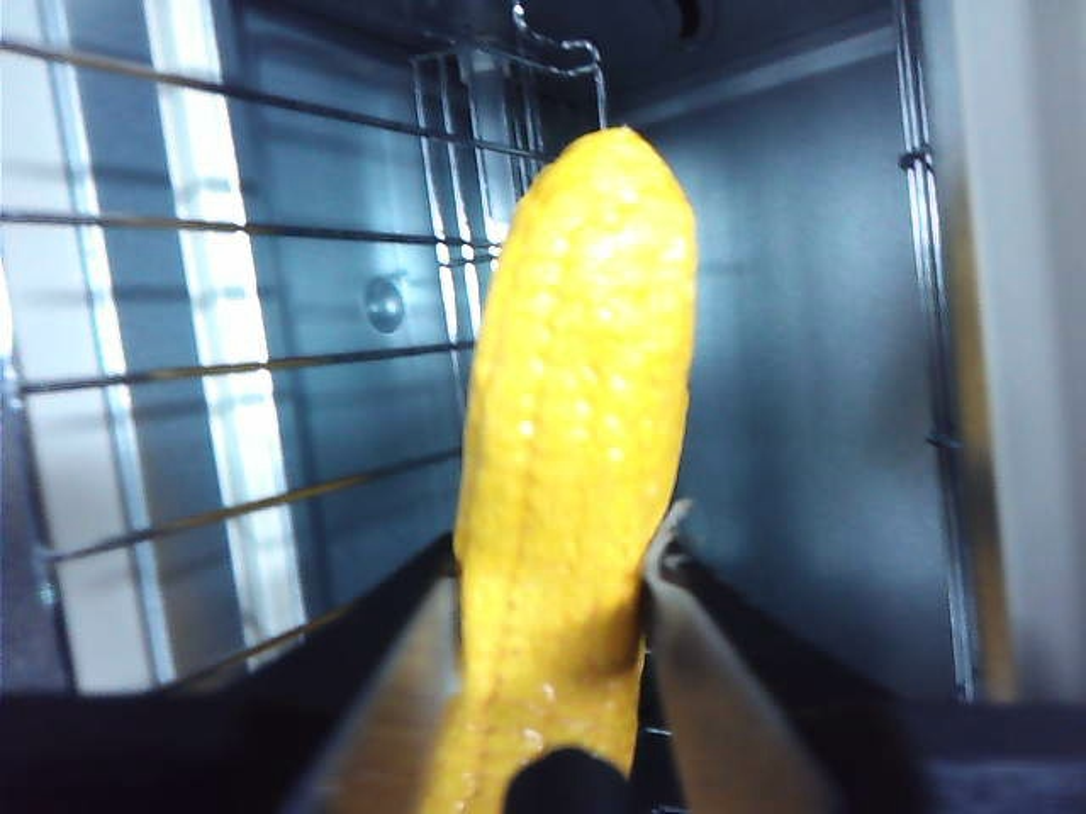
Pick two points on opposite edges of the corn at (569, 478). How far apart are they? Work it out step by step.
True span ≈ 9.4 cm
Opposite edges: (538, 758), (609, 129)
Span in pixels = √((609 - 538)² + (758 - 129)²) = 633 px
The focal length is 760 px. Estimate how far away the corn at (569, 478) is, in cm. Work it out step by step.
Distance = focal length × true span / span in pixels = 760 × 9.4 / 633 = 11.3 cm
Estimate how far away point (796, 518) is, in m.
0.307
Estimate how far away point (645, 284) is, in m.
0.108
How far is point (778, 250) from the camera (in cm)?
29.1
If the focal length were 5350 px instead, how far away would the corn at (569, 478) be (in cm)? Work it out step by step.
Distance = focal length × true span / span in pixels = 5350 × 9.4 / 633 = 79.4 cm
